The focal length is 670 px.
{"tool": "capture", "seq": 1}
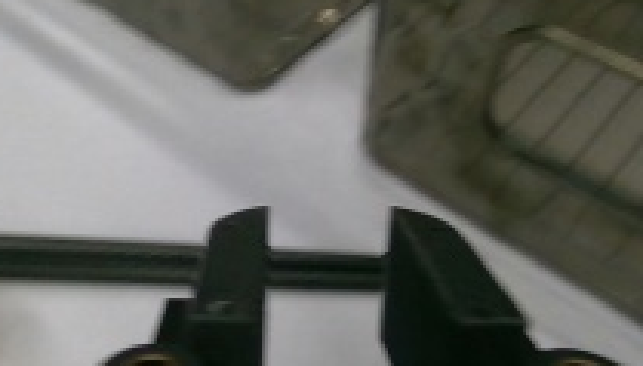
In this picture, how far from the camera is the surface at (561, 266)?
roughly 164 mm
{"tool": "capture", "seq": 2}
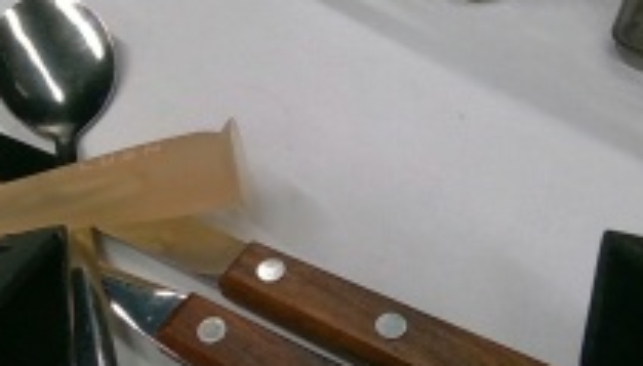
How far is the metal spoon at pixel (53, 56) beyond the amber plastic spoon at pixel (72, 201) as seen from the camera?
roughly 46 mm
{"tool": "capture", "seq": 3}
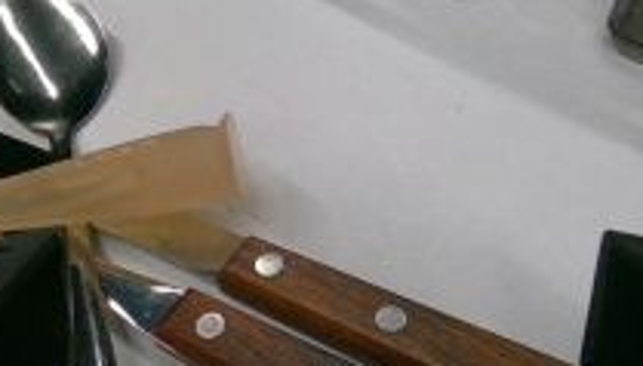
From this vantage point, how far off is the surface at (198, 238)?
roughly 148 mm
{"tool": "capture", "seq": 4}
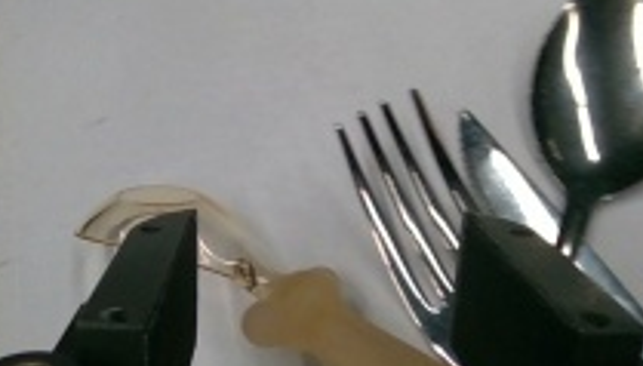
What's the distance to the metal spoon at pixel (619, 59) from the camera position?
roughly 153 mm
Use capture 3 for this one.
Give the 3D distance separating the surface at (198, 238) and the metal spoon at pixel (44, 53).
roughly 83 mm
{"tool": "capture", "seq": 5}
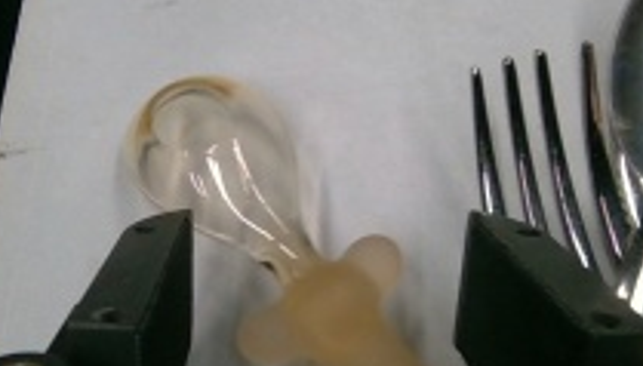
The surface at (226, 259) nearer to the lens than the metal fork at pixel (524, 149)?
yes
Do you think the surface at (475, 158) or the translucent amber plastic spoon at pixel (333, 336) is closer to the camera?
the translucent amber plastic spoon at pixel (333, 336)
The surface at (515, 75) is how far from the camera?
roughly 131 mm
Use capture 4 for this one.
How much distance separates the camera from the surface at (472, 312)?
roughly 94 mm
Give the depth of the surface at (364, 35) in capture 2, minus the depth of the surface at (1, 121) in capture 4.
39 mm
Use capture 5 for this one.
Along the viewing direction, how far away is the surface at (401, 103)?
roughly 130 mm
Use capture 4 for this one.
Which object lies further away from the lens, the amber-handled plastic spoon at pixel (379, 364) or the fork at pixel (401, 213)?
the fork
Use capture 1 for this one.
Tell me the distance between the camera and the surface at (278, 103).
roughly 205 mm
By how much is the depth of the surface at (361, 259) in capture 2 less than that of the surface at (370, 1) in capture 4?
31 mm
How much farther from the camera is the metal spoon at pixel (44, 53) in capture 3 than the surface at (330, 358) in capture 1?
37 mm
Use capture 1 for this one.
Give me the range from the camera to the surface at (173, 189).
roughly 183 mm
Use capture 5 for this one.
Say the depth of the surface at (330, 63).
roughly 133 mm
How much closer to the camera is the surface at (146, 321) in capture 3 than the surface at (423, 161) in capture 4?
24 mm
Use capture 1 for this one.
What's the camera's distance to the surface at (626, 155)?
roughly 184 mm
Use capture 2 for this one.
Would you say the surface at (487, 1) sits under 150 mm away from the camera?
no
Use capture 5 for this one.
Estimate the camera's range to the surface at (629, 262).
roughly 98 mm
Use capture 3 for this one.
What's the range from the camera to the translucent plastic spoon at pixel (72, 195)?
roughly 144 mm
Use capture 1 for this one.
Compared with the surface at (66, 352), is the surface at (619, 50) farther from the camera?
no
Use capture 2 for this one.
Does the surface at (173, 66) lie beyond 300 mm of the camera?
no
